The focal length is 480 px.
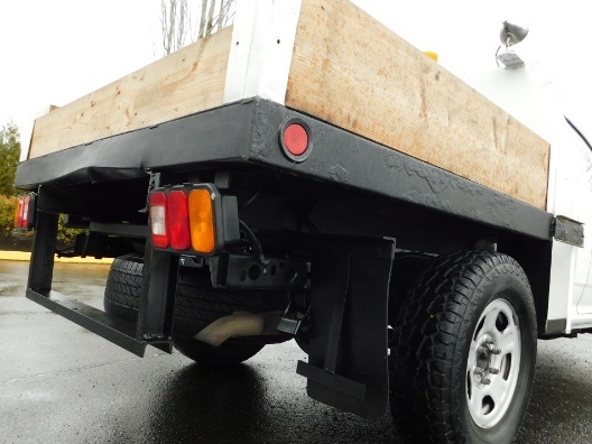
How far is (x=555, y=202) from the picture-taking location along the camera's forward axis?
8.23ft

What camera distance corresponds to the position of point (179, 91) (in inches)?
62.4

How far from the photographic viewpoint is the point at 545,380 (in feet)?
12.5

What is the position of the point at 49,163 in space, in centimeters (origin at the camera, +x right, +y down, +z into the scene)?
(-113, -27, 227)

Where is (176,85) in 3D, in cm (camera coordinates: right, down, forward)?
(-39, -45, 161)

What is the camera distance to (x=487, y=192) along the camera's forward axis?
1926 mm

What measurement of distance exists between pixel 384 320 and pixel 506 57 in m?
2.05

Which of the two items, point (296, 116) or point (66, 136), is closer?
point (296, 116)

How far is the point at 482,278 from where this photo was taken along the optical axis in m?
1.94

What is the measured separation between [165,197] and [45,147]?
4.33 ft

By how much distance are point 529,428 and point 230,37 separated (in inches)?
101

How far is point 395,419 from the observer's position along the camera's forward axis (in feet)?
6.18

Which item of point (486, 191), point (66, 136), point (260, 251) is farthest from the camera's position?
point (66, 136)

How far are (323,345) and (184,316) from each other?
61 centimetres

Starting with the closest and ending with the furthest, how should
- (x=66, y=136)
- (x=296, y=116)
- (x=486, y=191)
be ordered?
(x=296, y=116) → (x=486, y=191) → (x=66, y=136)

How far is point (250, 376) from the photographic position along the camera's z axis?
3.33 m

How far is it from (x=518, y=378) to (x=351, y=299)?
105 cm

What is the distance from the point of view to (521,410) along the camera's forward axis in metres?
2.22

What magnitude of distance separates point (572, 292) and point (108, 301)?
8.43 ft

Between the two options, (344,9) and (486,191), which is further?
(486,191)

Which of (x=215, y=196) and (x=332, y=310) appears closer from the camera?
(x=215, y=196)

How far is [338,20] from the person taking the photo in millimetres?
1402

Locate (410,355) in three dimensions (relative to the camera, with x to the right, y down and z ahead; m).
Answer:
(0.45, 0.52, 1.84)
